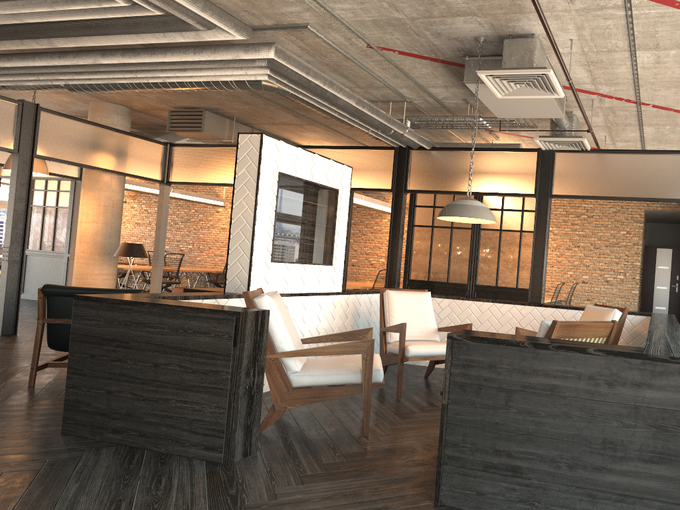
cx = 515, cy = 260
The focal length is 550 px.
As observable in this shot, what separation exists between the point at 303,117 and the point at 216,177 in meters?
1.75

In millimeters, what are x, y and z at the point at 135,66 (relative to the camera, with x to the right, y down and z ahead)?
(-3333, -1700, 4845)

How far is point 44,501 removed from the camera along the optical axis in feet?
7.89

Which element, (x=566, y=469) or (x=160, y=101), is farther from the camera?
(x=160, y=101)

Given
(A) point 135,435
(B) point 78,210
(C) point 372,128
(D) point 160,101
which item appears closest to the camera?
(A) point 135,435

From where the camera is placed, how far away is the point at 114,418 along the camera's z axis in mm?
3172

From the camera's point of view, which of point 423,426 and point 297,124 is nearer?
point 423,426

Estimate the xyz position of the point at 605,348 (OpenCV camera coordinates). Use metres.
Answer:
(0.42, 0.40, 2.55)

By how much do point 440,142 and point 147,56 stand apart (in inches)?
175

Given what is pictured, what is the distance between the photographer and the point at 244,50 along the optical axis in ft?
14.3

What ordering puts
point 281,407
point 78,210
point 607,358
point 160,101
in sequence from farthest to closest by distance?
point 78,210 > point 160,101 > point 281,407 > point 607,358

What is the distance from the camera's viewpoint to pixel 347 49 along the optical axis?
5.12m

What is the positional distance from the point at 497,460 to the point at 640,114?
4912mm

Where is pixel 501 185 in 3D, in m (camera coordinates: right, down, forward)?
(-0.18, -0.96, 7.05)

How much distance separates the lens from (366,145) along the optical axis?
919cm

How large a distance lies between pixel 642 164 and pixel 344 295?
3.72m

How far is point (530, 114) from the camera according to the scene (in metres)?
5.93

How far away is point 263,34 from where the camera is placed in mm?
4921

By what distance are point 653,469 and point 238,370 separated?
221 cm

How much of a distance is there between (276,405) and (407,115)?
4.09m

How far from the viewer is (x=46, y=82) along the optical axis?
5.59m

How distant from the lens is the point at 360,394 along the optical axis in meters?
4.78
